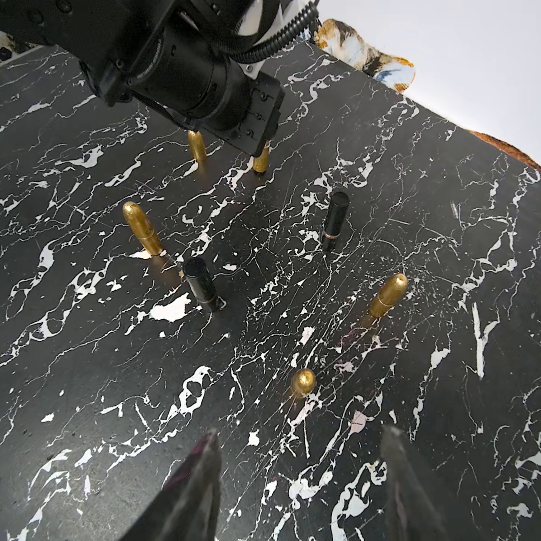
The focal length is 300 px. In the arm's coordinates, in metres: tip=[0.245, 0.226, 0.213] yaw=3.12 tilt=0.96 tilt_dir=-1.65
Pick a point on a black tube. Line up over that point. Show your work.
Black tube: at (200, 282)
Where the gripper would land: (286, 448)
Offset right in the picture ≈ -0.082 m
Offset up in the picture ≈ 0.119 m
Picture right, in the arm's axes = (cos(yaw), sin(yaw)) = (cos(3.12), sin(3.12)) = (-1.000, 0.022)
Picture up, in the arm's axes = (-sin(yaw), cos(yaw)) = (-0.022, -1.000)
Move = offset right * picture right + offset up * picture up = -0.082 * (-1.000, 0.022) + 0.119 * (-0.022, -1.000) = (0.079, -0.121) m
Goal = tip + move = (0.245, 0.226) + (0.079, -0.121) = (0.324, 0.105) m
Distance to move = sqrt(0.079^2 + (-0.121)^2) = 0.145 m
Lined up before the move (within 0.02 m)? 0.145 >= 0.02, so no
